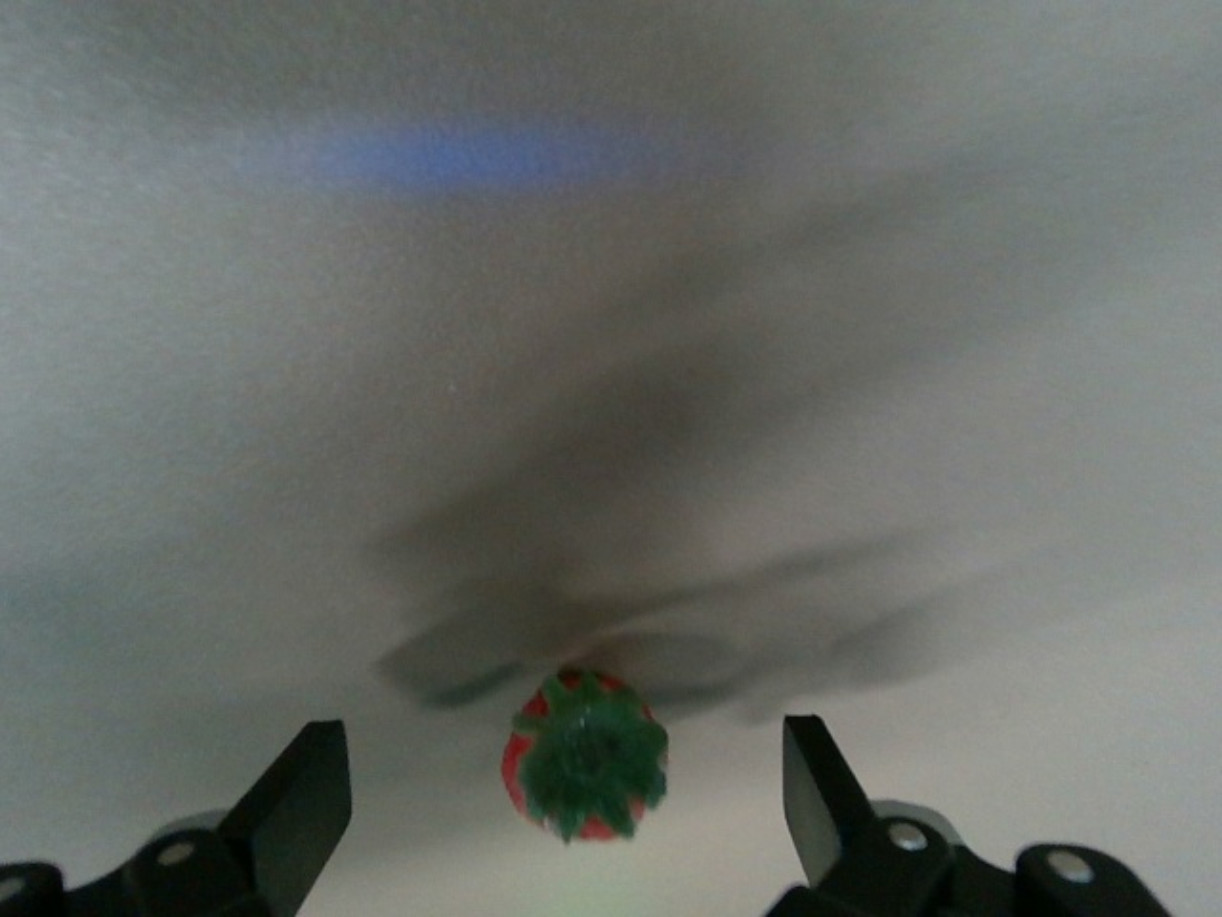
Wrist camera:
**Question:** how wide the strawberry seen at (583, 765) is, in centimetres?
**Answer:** 3.1 cm

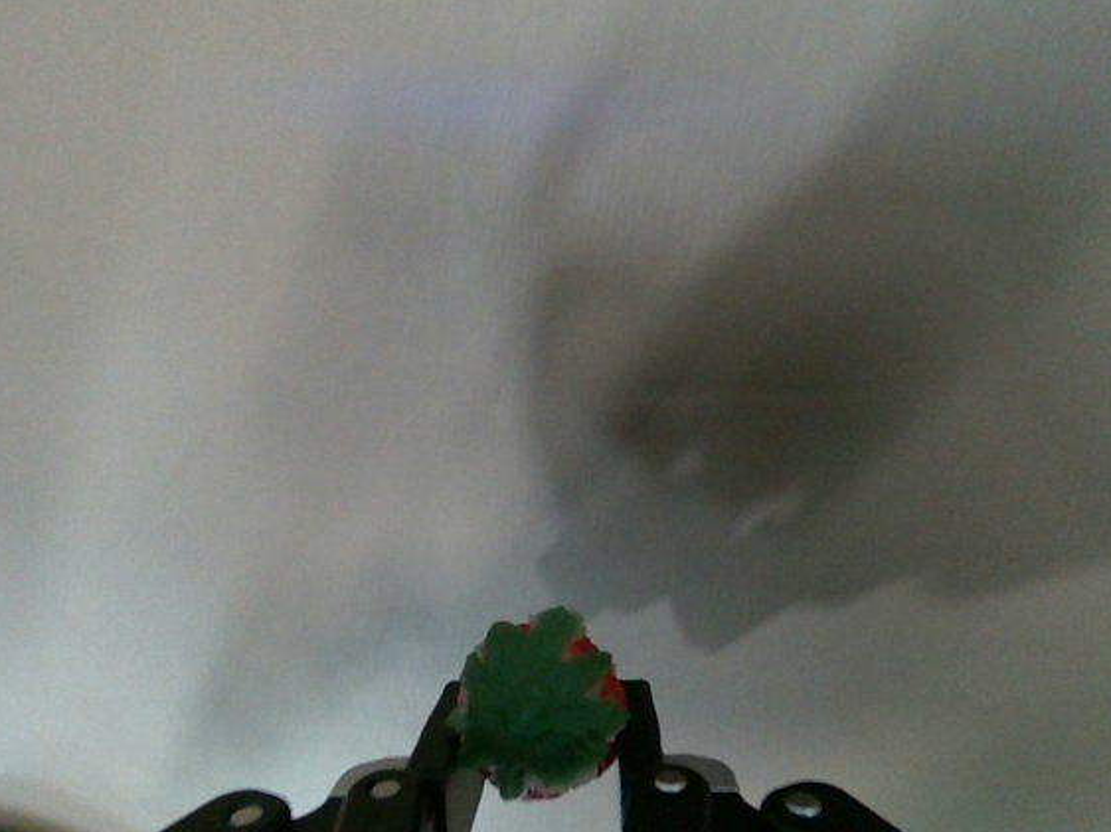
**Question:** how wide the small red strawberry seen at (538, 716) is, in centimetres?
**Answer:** 3.0 cm

